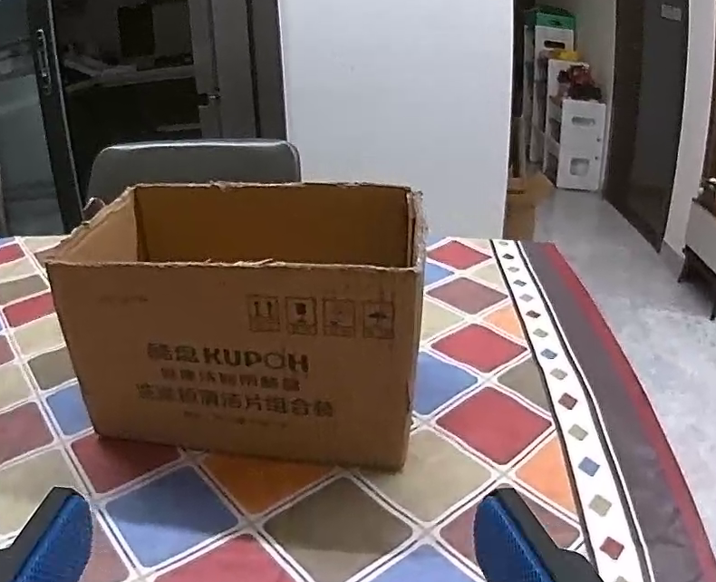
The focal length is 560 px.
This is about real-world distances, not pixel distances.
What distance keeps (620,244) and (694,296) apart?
1.909 ft

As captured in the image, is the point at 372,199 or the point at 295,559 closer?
the point at 295,559

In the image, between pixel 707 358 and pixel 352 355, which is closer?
pixel 352 355

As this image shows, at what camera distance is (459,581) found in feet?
0.932

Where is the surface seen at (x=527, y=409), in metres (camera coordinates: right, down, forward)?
(0.136, 0.091, 0.422)

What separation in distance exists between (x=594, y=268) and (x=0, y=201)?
232.5 cm

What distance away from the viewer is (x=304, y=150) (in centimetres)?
146.9

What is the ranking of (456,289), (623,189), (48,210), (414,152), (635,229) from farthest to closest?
(623,189) → (635,229) → (48,210) → (414,152) → (456,289)

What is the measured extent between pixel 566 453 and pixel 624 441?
0.164 feet

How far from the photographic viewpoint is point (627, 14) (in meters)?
2.786

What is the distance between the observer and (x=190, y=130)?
134.48 inches

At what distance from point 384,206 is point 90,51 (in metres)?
3.790

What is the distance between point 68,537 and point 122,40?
3992mm

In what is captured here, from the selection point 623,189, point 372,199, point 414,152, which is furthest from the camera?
point 623,189

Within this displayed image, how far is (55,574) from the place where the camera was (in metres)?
0.082

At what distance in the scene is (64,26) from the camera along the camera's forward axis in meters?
3.191

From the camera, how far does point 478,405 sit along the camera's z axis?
426mm

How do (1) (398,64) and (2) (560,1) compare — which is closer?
(1) (398,64)

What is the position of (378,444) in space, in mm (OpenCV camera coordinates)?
(14, 99, 352)

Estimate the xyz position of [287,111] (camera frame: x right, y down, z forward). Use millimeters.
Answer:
(-176, -478, 1421)

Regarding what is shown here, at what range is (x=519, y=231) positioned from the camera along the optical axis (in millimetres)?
1982

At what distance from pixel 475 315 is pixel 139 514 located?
1.209 ft

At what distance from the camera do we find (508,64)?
1.333 meters
